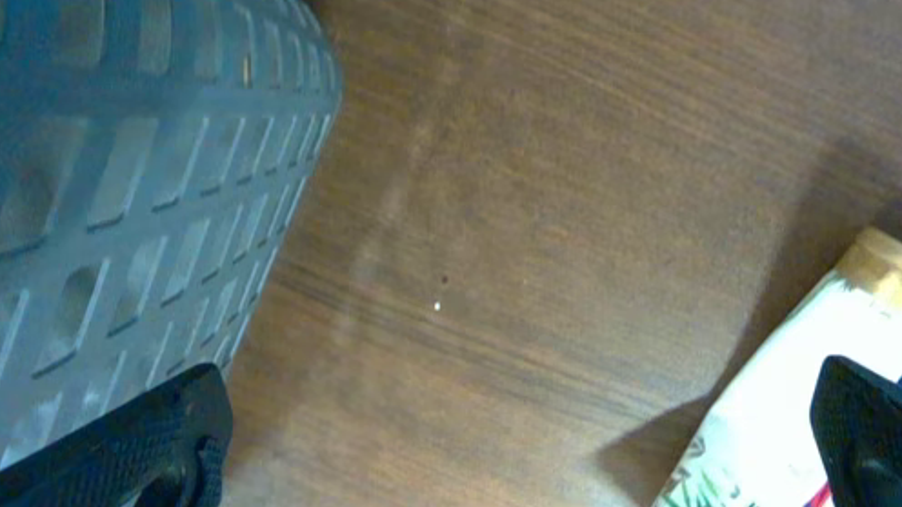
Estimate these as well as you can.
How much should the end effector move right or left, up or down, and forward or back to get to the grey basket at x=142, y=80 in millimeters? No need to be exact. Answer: left by 80 millimetres, up by 37 millimetres and forward by 50 millimetres
